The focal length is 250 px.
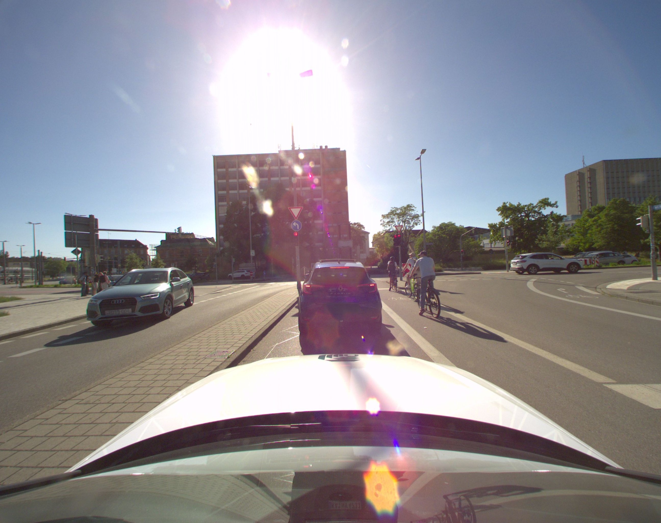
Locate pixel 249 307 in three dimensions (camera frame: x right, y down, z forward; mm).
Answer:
(-2831, 1524, 8128)

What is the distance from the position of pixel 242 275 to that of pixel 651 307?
4390 centimetres

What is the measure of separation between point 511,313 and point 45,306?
2142cm

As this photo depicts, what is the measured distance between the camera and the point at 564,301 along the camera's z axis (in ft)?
27.7

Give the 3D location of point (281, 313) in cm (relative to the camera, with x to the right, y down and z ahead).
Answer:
(-149, 147, 683)

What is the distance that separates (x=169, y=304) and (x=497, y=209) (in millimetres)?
55379

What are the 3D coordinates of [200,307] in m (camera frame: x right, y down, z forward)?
(-5.16, 1.80, 9.45)

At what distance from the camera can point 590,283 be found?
39.9ft

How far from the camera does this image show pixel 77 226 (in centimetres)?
1872

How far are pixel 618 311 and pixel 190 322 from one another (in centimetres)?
1176

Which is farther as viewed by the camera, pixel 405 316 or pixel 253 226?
pixel 253 226

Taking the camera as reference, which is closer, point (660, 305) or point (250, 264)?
point (660, 305)

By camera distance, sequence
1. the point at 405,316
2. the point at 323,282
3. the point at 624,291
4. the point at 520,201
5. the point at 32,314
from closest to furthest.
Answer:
the point at 323,282 < the point at 405,316 < the point at 624,291 < the point at 32,314 < the point at 520,201

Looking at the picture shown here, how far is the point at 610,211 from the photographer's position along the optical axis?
47.5 m

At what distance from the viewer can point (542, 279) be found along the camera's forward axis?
1452cm

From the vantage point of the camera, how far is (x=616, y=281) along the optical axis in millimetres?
12192

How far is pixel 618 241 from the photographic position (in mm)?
45280

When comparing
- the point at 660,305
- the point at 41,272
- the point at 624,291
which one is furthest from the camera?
the point at 41,272

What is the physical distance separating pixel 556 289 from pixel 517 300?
4220 mm

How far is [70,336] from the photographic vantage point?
6118mm

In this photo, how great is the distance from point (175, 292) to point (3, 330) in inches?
177

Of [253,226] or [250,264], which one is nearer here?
[253,226]

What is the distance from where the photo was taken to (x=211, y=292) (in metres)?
16.3
